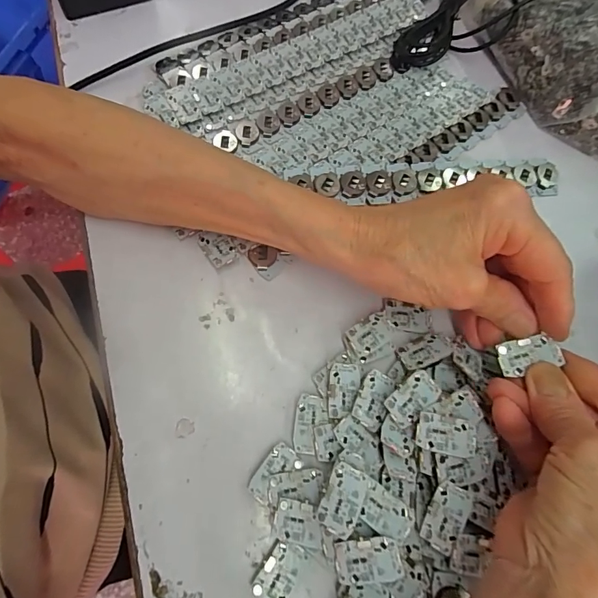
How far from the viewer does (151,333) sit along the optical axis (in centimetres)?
24.1

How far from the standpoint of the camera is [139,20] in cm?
31.7

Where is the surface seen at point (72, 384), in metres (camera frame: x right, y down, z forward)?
(-0.193, 0.071, 0.344)

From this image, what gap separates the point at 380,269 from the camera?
0.207 m

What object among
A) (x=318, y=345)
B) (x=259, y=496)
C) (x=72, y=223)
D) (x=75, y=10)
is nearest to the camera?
(x=259, y=496)

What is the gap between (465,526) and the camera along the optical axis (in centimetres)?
22.1

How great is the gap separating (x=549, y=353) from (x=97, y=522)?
0.347 metres

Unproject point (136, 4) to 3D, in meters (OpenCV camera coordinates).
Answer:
(-0.138, -0.249, 0.309)

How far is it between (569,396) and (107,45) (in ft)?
1.302

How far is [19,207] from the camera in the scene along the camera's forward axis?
1069 mm

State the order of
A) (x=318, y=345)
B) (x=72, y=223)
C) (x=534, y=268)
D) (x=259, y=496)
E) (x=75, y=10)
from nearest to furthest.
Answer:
(x=534, y=268)
(x=259, y=496)
(x=318, y=345)
(x=75, y=10)
(x=72, y=223)

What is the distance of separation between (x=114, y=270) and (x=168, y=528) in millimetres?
144

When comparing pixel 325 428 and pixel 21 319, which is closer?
pixel 325 428

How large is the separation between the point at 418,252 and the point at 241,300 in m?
0.109

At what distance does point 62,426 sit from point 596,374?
35.4cm

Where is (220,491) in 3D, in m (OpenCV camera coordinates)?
(-0.042, 0.098, 0.225)

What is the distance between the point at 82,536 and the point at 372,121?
1.283ft

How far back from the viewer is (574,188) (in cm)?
31.4

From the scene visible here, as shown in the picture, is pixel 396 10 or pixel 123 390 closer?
pixel 123 390

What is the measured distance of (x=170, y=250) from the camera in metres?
0.256

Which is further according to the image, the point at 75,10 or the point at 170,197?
the point at 75,10

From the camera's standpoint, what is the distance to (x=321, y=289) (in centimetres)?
26.3

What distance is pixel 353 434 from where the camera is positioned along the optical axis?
232 millimetres
